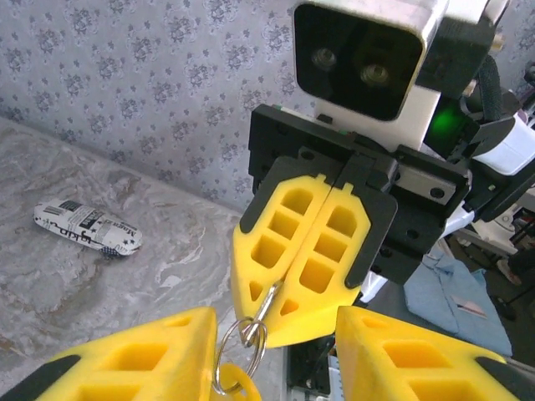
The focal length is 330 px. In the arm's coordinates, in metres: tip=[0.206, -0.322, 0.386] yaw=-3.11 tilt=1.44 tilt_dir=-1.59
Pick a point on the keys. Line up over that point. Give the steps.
Keys: at (269, 299)
Going straight down, the gripper lands at: (248, 363)
Error right in the image ≈ 0.002 m
Error up in the image ≈ 0.016 m
Image right, in the arm's axes = (cos(yaw), sin(yaw)) = (cos(-3.11), sin(-3.11)) = (-1.000, -0.032)
Image up, in the arm's axes = (-sin(yaw), cos(yaw)) = (0.032, -1.000)
Move = error right × image right + error up × image up = 0.002 × (-1.000, -0.032) + 0.016 × (0.032, -1.000) = (-0.001, -0.016) m
New position = tip + move = (0.206, -0.322) + (-0.001, -0.016) = (0.205, -0.338) m
Length of the move = √((-0.001)² + (-0.016)²) = 0.016 m
Already lined up (within 0.02 m)? 0.016 < 0.02, so yes
